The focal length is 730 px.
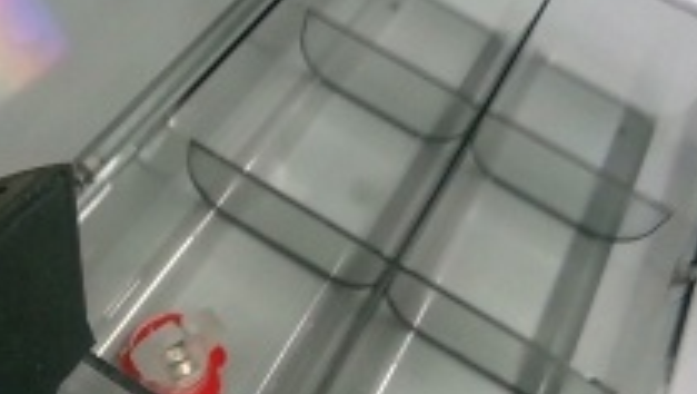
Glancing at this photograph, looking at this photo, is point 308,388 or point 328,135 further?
point 328,135

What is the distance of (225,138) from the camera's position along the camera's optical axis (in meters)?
0.207

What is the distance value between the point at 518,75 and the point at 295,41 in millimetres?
81

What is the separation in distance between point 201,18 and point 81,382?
12.6cm

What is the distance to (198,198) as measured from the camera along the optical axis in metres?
0.195

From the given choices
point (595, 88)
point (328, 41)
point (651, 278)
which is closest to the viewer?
point (651, 278)

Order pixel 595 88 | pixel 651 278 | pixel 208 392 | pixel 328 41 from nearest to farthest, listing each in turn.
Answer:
1. pixel 208 392
2. pixel 651 278
3. pixel 328 41
4. pixel 595 88

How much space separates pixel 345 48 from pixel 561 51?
0.083 metres

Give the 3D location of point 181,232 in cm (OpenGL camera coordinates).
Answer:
(-4.4, -0.9, -19.2)

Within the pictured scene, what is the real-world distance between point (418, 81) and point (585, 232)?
2.70 inches

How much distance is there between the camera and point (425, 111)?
21.7 centimetres

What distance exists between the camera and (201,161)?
0.183 metres

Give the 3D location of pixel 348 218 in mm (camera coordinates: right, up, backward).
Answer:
(0, -6, -207)

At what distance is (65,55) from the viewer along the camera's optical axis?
21.7 cm

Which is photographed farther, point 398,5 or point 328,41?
point 398,5

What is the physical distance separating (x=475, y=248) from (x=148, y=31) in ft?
0.402

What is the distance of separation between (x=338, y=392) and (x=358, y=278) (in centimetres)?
2.9

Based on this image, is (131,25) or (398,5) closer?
(131,25)

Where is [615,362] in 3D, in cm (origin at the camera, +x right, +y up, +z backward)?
(6.8, -4.2, -18.7)

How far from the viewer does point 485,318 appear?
183 mm

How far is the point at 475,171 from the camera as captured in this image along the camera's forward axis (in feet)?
0.732

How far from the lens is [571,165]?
0.206 metres

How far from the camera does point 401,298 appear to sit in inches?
7.54
